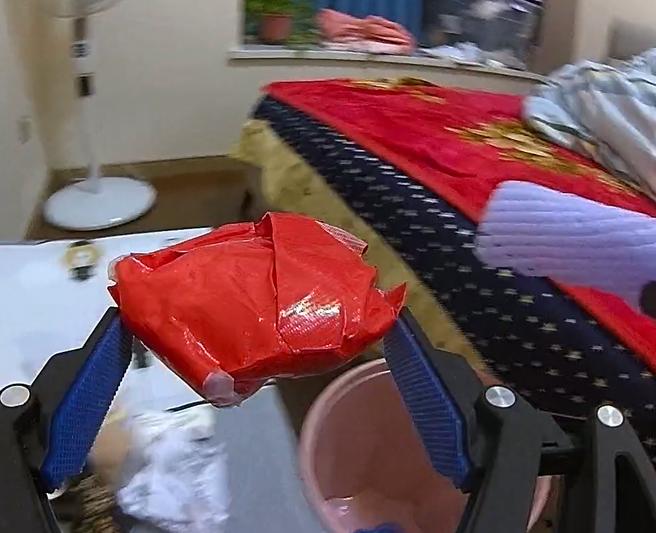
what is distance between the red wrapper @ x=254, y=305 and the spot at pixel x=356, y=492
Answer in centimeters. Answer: 58.9 centimeters.
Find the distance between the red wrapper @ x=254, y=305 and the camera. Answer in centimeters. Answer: 10.3 centimeters.
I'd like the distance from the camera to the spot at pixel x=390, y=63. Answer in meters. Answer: 1.697 meters.
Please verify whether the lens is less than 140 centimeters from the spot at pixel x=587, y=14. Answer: No.
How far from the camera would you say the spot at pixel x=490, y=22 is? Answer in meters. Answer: 1.887 meters.
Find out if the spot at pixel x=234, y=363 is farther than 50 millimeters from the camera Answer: Yes.
